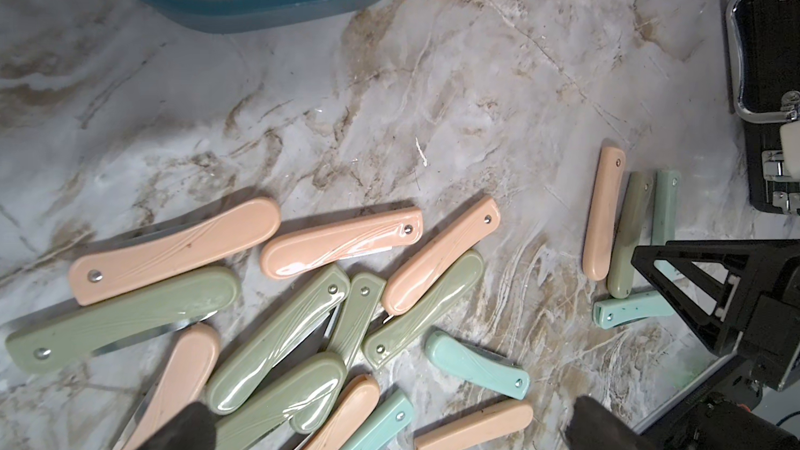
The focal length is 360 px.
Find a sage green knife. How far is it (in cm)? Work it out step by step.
Pixel: (384, 344)
Edges: (366, 359), (482, 260)
Size in pixels = √((482 − 366)² + (359 − 260)²) = 153 px
Physical size ≈ 9.6 cm
Depth = focal length × physical size ÷ size in pixels = 360 × 9.6 ÷ 153 = 22.6 cm
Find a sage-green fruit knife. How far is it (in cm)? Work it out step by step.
Pixel: (159, 308)
Edges: (116, 296), (132, 343)
Size in pixels = √((132 − 116)² + (343 − 296)²) = 50 px
Physical size ≈ 2.5 cm
Depth = focal length × physical size ÷ size in pixels = 360 × 2.5 ÷ 50 = 18.0 cm
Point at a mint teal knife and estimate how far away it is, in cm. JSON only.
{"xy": [478, 366], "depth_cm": 25.6}
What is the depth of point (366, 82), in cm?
21.2
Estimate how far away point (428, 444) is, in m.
0.251
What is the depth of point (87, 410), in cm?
18.2
